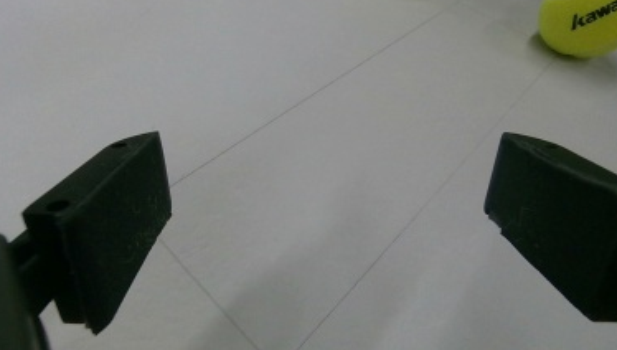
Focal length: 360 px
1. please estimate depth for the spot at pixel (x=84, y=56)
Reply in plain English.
The spot at pixel (x=84, y=56) is at a depth of 0.210 metres.
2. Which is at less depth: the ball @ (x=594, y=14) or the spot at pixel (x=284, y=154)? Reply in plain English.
Of the ball @ (x=594, y=14) and the spot at pixel (x=284, y=154), the camera is closer to the spot at pixel (x=284, y=154).
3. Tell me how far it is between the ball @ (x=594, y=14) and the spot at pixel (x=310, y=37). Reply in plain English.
The distance of the ball @ (x=594, y=14) from the spot at pixel (x=310, y=37) is about 0.183 metres.
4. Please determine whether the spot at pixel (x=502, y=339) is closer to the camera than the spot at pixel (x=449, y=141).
yes
